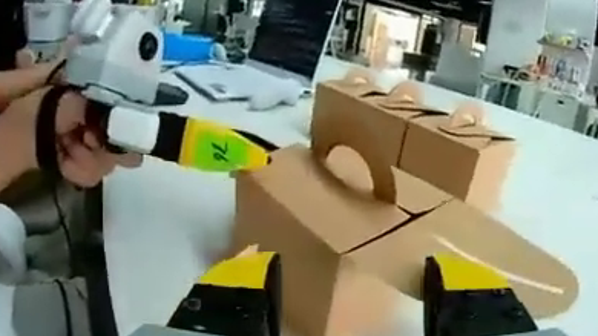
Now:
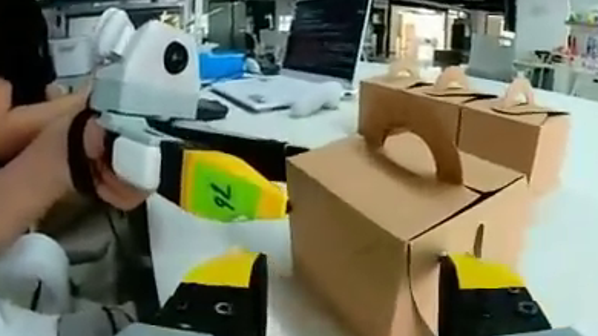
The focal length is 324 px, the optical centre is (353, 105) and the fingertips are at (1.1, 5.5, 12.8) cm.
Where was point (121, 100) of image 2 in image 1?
[102, 77]
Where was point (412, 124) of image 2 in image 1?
[357, 137]
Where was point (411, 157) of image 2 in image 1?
[351, 172]
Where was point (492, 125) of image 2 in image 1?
[435, 144]
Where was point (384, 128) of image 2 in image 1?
[330, 138]
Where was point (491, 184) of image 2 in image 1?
[422, 206]
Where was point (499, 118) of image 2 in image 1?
[442, 138]
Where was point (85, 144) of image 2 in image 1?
[56, 119]
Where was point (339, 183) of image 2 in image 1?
[282, 191]
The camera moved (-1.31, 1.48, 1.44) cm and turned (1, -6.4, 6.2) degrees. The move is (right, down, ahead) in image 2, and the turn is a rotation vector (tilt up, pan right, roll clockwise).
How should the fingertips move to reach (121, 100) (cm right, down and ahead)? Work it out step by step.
In image 1: (102, 77)
Lens distortion: too large to triangulate
Depth by eye ≈ 16.1 cm
Right of the camera ≈ -14.1 cm
Down from the camera ≈ -0.3 cm
From the fingertips = (right, down, depth) − fingertips = (-14.1, -0.3, 16.1) − (1.1, 5.5, 12.8) = (-15.2, -5.8, 3.3) cm
Between the fingers? no
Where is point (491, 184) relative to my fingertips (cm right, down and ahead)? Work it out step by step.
In image 1: (422, 206)
Lens distortion: too large to triangulate
Depth by eye ≈ 14.5 cm
Right of the camera ≈ 6.8 cm
Down from the camera ≈ 3.9 cm
From the fingertips = (right, down, depth) − fingertips = (6.8, 3.9, 14.5) − (1.1, 5.5, 12.8) = (5.7, -1.6, 1.7) cm
Between the fingers? no
